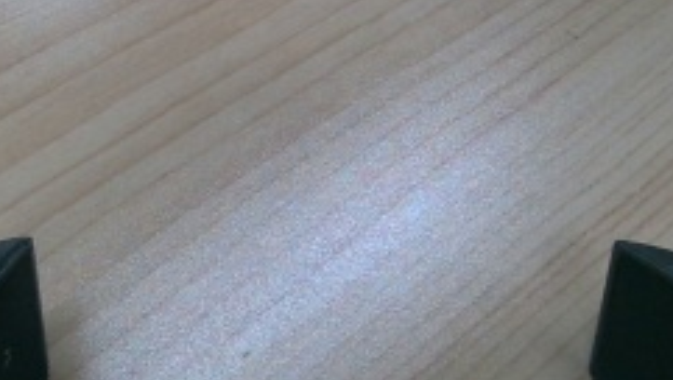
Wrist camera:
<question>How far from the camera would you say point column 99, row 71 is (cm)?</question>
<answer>12.5 centimeters</answer>
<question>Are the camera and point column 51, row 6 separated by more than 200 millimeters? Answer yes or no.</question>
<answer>no</answer>
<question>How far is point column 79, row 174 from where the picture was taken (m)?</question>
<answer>0.111 meters</answer>
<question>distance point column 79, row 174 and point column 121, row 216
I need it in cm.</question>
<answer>1.3 centimeters</answer>
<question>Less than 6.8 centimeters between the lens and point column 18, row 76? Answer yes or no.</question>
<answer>no</answer>
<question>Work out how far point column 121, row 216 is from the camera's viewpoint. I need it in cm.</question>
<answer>10.8 centimeters</answer>
